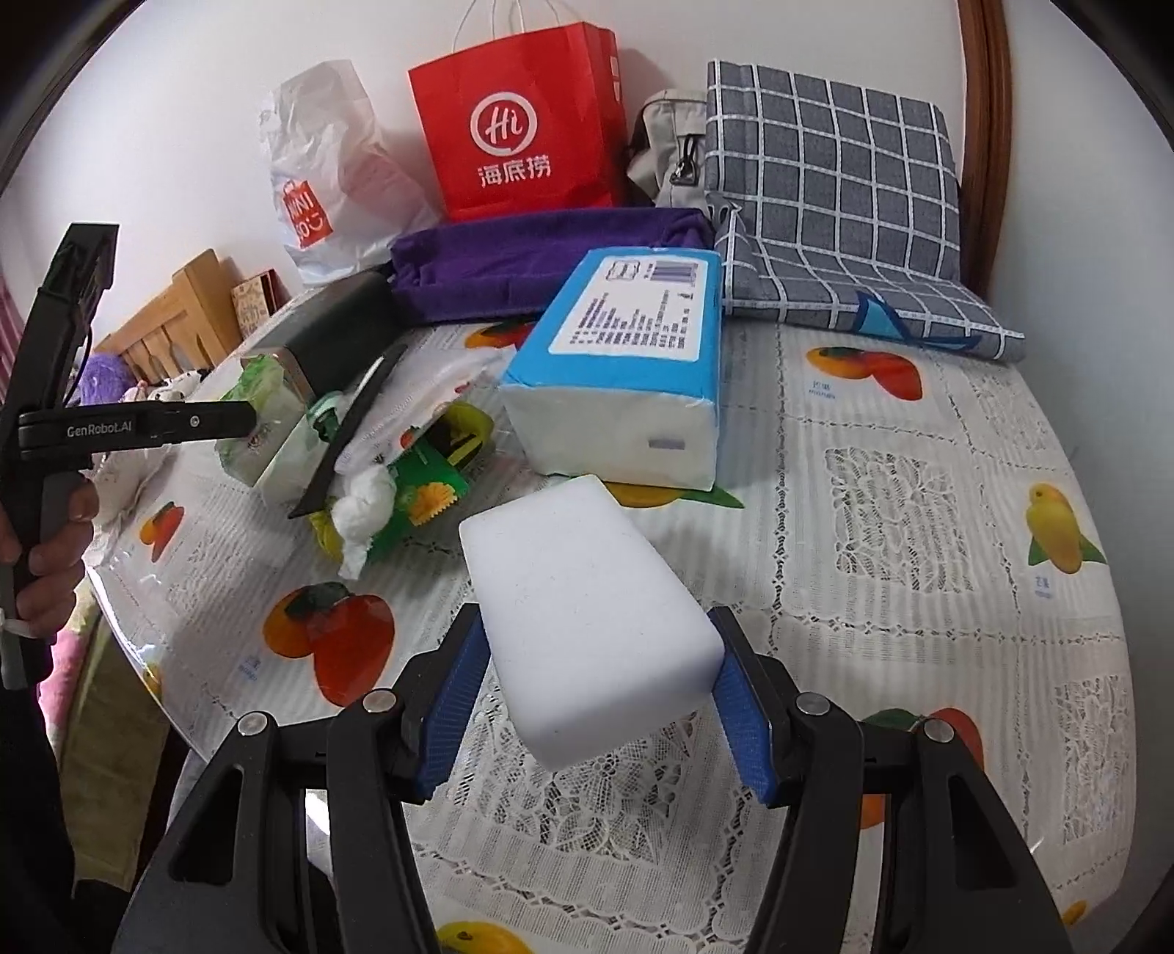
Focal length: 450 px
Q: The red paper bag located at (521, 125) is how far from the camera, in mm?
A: ~380 mm
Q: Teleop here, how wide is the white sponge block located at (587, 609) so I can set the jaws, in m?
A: ~0.049 m
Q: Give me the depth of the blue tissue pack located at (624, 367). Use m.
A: ~0.174 m
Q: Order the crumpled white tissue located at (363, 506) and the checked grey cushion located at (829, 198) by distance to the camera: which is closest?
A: the crumpled white tissue
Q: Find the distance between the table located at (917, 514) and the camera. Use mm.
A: ~177 mm
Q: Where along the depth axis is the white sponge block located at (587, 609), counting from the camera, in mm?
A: ~106 mm
